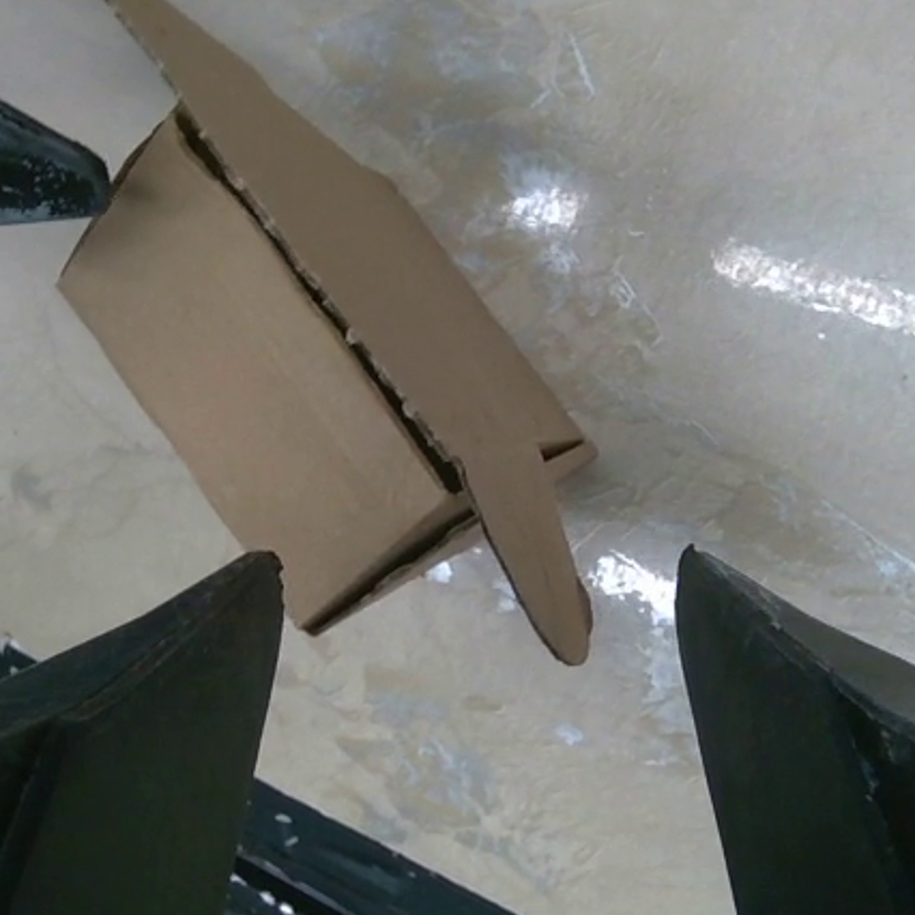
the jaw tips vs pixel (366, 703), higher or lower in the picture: higher
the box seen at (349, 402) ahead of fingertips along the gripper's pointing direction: 4.1 centimeters
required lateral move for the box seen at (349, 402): left
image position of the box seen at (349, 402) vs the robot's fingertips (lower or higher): higher
